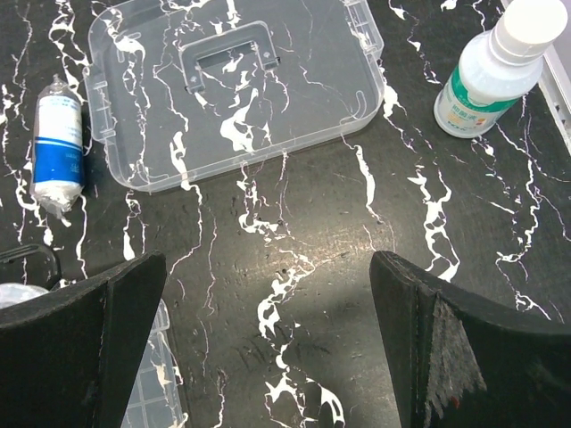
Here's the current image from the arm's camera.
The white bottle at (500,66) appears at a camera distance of 7.6 in.
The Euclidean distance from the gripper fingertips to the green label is 6.8 in.
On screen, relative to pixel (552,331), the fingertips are higher.
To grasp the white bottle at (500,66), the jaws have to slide right.
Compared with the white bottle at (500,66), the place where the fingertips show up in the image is lower.
